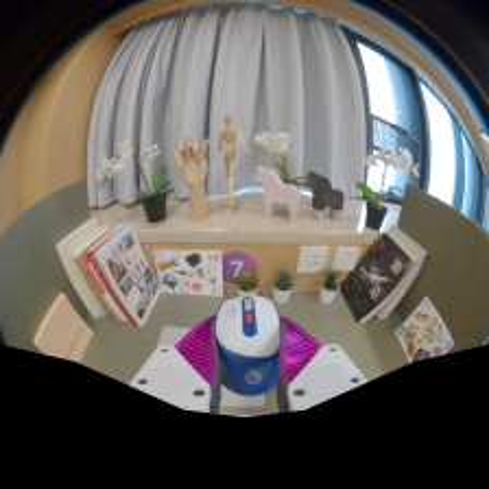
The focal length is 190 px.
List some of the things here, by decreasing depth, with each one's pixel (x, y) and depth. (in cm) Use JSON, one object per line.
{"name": "sticker sheet", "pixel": [182, 271], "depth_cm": 55.3}
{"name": "pink horse figurine", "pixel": [276, 191], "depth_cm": 54.6}
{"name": "white orchid plant", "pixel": [280, 145], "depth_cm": 54.4}
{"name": "wooden mannequin figure", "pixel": [228, 136], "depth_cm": 54.3}
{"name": "small potted succulent", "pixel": [328, 289], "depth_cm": 54.1}
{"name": "small potted succulent", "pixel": [282, 287], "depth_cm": 53.4}
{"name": "black horse figurine", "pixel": [324, 195], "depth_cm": 53.2}
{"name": "small potted succulent", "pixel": [247, 282], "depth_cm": 52.8}
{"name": "white orchid plant", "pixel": [158, 184], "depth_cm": 52.6}
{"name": "wooden hand model", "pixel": [191, 158], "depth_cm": 47.2}
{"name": "black book", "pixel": [385, 265], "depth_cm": 44.0}
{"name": "red and white book", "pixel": [116, 258], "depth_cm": 40.4}

